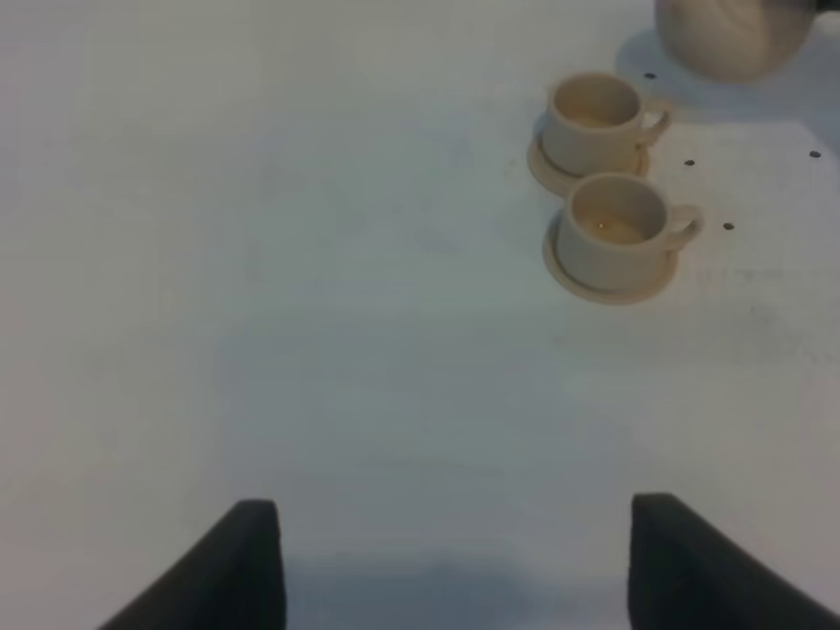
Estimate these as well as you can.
Is the handle at x=680, y=213 leftwards compared to the claw? (Y/N) N.
Is the handle at x=680, y=213 still farther away than 0.7 metres along the line the tool tip is pointing? (Y/N) N.
